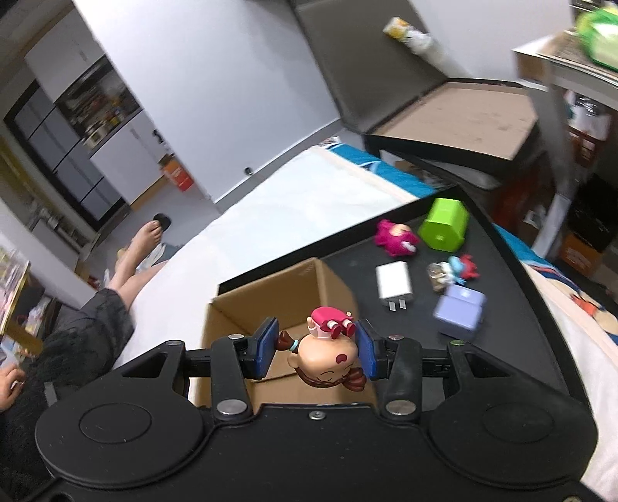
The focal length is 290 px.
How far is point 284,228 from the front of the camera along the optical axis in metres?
0.519

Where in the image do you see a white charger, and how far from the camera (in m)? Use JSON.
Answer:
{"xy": [394, 286], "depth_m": 0.330}

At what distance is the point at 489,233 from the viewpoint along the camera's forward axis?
1.056 ft

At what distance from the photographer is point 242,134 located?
142.4 cm

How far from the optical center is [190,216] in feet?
5.703

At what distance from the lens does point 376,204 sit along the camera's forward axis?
0.455 m

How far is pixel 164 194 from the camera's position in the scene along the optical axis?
2.201 metres

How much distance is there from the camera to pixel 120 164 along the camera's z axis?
6.712ft

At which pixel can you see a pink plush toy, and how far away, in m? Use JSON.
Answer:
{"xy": [396, 238], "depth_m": 0.354}

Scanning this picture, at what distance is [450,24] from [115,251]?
8.626ft

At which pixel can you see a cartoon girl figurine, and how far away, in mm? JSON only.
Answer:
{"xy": [328, 355], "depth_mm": 120}

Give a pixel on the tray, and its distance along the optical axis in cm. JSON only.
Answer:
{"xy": [502, 278], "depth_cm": 29.2}

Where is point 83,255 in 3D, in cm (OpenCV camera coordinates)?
(-249.7, -0.3, 234.3)

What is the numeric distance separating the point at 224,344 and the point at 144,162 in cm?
271.9

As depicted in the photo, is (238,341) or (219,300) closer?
(238,341)

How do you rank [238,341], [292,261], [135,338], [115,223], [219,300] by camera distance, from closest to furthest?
[238,341], [219,300], [292,261], [135,338], [115,223]

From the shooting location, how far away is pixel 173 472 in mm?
35

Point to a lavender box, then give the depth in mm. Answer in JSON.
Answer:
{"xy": [460, 313], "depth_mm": 254}

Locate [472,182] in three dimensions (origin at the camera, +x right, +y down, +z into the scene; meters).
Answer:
(0.264, -0.126, 0.429)

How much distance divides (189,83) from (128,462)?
1.529m

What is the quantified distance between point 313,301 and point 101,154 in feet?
8.623

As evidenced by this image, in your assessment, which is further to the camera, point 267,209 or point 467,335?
point 267,209

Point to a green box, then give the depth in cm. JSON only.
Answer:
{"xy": [444, 224], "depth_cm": 31.6}
